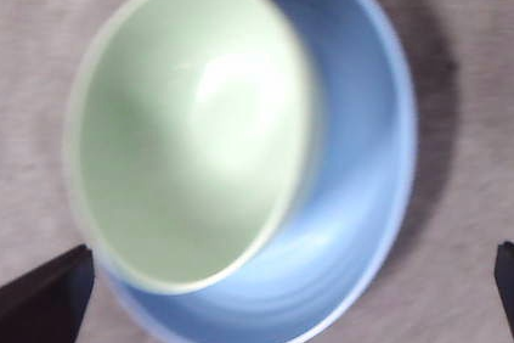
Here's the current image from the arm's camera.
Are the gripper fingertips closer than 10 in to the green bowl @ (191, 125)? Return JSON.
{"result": true}
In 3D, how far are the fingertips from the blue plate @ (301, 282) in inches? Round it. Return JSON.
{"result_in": 6}
